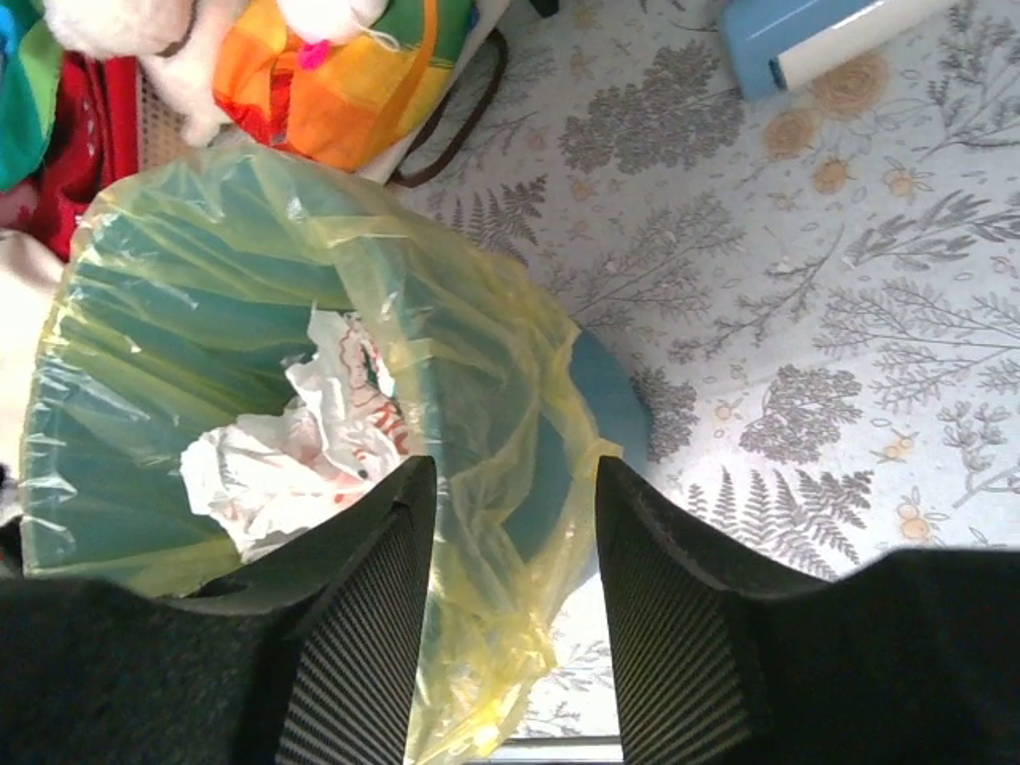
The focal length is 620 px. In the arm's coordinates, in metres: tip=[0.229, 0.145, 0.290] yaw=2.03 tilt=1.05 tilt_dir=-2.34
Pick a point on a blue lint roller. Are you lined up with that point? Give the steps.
Blue lint roller: pixel (784, 43)
Going straight down, the gripper lands at: (741, 446)
Offset right in the picture ~ 0.043 m
Offset up in the picture ~ 0.221 m
Picture right, in the arm's axes = (cos(yaw), sin(yaw)) = (cos(2.03), sin(2.03)) = (-0.443, 0.896)
Picture up, in the arm's axes = (-sin(yaw), cos(yaw)) = (-0.896, -0.443)
Move = offset right * picture right + offset up * picture up = 0.043 * (-0.443, 0.896) + 0.221 * (-0.896, -0.443) = (-0.217, -0.059) m
Goal = tip + move = (0.229, 0.145) + (-0.217, -0.059) = (0.012, 0.086) m
Distance to move = sqrt((-0.217)**2 + (-0.059)**2) = 0.225 m
Lined up (within 0.02 m)? 0.225 >= 0.02, so no
